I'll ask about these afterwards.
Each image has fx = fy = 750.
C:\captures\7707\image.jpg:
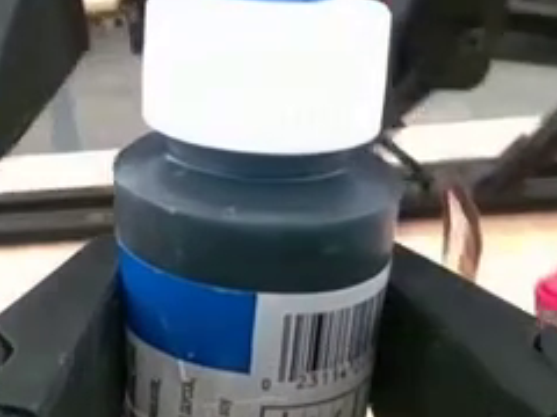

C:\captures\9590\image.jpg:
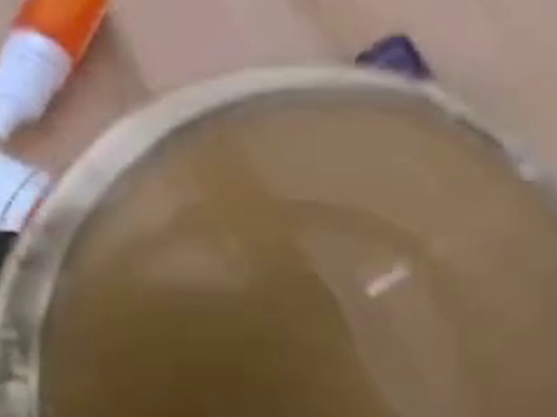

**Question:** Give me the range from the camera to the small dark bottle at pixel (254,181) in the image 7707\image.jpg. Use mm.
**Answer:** 84

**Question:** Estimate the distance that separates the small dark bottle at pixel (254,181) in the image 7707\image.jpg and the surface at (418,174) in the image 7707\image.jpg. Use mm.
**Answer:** 573

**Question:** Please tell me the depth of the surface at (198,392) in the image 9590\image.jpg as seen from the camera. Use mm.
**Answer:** 68

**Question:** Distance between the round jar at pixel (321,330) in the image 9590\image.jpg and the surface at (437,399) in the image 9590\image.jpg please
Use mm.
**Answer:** 12

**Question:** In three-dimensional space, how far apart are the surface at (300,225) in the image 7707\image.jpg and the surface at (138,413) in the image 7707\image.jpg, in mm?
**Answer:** 32

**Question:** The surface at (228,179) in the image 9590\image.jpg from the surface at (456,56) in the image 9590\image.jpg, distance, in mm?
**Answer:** 152

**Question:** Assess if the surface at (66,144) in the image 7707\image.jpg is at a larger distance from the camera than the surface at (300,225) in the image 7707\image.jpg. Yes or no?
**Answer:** yes

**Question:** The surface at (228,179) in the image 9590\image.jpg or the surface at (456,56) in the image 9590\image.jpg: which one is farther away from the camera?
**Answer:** surface at (456,56) in the image 9590\image.jpg

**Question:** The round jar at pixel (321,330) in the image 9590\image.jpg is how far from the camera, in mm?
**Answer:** 70

